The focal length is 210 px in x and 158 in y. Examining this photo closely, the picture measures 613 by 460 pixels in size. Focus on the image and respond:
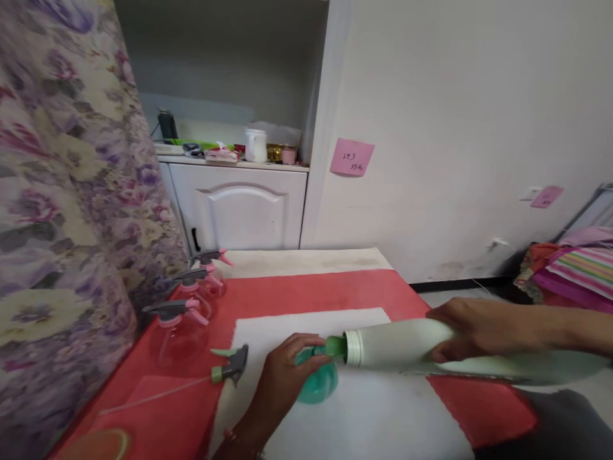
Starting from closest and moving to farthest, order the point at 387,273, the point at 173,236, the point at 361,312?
the point at 361,312 → the point at 173,236 → the point at 387,273

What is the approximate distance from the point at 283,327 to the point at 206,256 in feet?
0.917

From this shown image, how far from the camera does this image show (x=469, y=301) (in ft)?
0.753

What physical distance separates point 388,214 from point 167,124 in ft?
3.144

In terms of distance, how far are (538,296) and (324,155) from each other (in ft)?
5.242

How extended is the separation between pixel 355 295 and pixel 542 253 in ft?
4.024

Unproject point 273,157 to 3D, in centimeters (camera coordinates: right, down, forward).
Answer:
(-12.8, -37.5, 82.0)

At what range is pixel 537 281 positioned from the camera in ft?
3.523

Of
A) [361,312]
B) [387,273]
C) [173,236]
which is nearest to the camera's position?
[361,312]

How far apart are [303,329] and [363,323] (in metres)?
0.143

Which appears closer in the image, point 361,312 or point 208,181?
point 361,312

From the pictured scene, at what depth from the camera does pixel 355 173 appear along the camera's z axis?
0.734m

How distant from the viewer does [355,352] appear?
28.3cm

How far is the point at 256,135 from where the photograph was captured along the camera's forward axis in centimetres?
67.2

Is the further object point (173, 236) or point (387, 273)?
point (387, 273)

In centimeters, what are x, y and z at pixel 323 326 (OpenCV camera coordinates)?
(4.0, 28.7, 47.0)

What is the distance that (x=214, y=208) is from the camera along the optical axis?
74.2 centimetres

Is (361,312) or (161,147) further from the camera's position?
(161,147)

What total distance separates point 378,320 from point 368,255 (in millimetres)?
402

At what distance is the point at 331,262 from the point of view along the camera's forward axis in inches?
31.45

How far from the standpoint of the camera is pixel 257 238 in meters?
0.834

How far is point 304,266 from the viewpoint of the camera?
74.1cm

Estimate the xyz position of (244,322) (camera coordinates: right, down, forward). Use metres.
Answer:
(-0.143, 0.285, 0.496)
